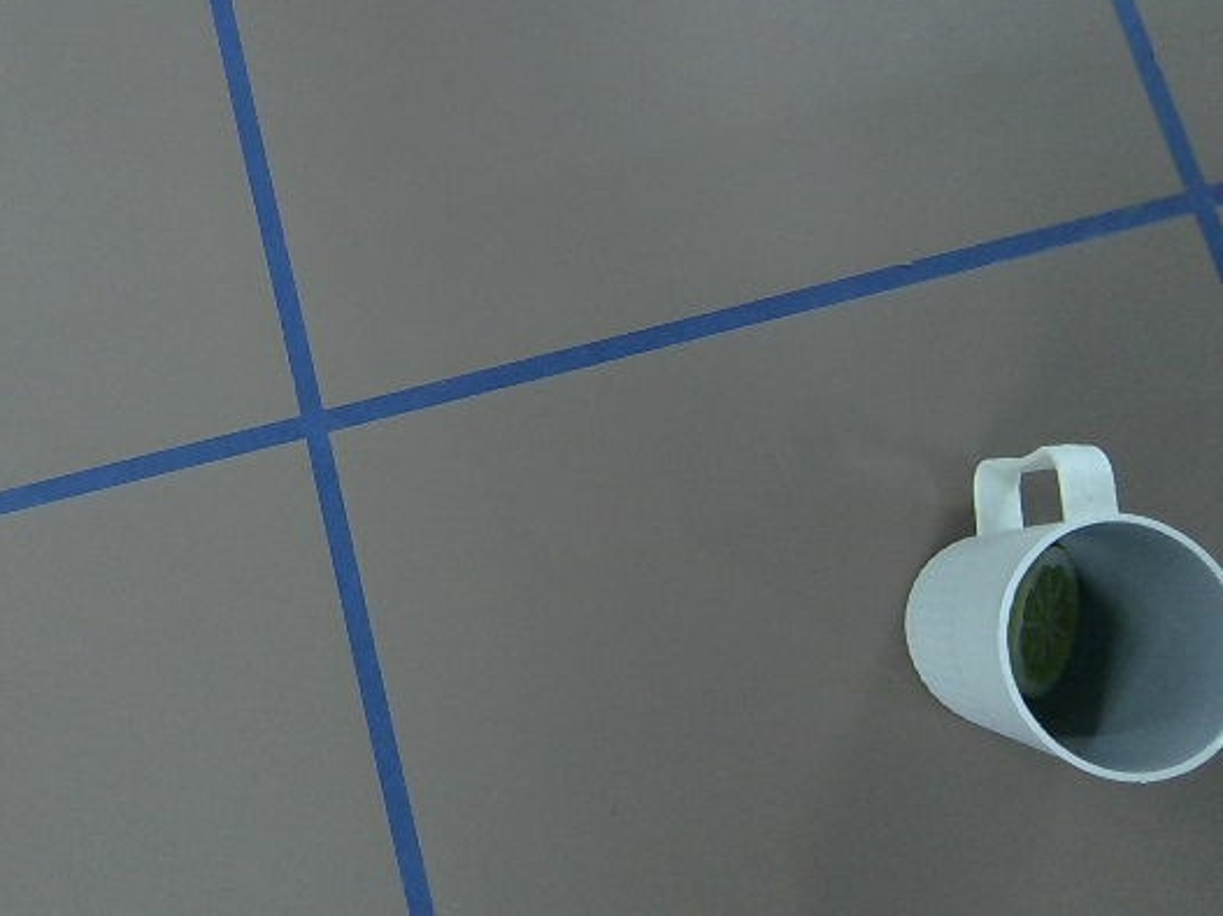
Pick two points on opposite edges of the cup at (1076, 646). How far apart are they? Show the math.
Physical size ≈ 8.5 cm
Edge pixels: (1033, 745), (1134, 515)
Size in the image = √((1134 - 1033)² + (745 - 515)²) = 251 px
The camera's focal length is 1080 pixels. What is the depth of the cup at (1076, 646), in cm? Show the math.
Depth = focal length · physical size / size in the image = 1080 · 8.5 / 251 = 36.6 cm
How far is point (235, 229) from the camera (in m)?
0.487
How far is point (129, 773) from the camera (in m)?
0.445
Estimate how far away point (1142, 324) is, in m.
0.467
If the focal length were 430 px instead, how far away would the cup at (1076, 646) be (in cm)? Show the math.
Depth = focal length · physical size / size in the image = 430 · 8.5 / 251 = 14.6 cm
